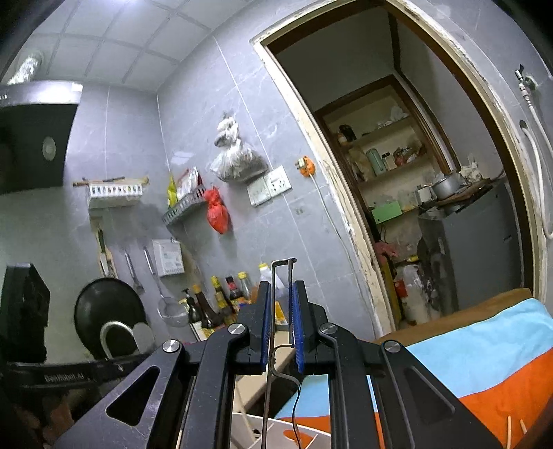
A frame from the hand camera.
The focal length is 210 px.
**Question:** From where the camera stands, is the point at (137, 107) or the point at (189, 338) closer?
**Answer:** point at (189, 338)

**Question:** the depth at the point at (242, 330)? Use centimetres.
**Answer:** 7.6

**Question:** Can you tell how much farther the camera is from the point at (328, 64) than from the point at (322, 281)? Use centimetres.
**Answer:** 80.5

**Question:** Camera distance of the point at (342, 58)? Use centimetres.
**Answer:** 142.4

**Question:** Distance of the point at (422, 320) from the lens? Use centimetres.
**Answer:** 126.3

